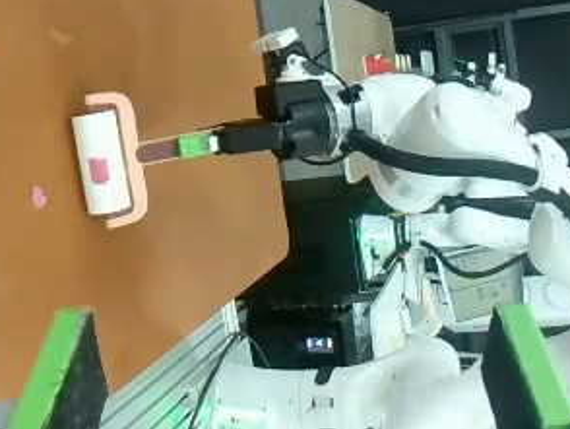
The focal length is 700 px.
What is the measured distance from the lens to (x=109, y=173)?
679 millimetres

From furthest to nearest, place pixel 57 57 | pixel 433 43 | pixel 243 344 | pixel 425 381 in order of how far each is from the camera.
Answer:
pixel 433 43 → pixel 243 344 → pixel 425 381 → pixel 57 57

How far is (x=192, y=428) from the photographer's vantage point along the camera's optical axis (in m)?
1.02

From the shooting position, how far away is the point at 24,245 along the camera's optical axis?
0.60m

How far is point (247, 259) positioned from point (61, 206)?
0.48 meters

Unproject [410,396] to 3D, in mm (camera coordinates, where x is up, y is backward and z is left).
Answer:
(-260, -965, -175)

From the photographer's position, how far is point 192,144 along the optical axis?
2.355 ft

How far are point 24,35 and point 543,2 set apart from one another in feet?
10.73

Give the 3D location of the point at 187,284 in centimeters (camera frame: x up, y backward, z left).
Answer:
(-9.2, -90.7, 12.7)

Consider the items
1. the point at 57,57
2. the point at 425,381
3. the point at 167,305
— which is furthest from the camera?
the point at 425,381

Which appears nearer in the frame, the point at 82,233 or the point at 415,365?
the point at 82,233

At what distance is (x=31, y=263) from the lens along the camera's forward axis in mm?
612

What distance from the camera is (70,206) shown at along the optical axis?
2.215 feet

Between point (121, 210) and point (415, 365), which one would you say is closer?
point (121, 210)

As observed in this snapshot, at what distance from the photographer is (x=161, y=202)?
2.801 feet

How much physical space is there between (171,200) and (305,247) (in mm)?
1266

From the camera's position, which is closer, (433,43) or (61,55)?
(61,55)

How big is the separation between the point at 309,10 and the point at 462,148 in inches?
58.01

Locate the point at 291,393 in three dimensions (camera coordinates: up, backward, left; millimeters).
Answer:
(-281, -1085, -11)

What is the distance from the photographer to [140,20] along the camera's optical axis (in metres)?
0.83

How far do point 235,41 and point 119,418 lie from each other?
0.62m

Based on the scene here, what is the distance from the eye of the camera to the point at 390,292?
2.37 m

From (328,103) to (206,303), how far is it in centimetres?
34.2
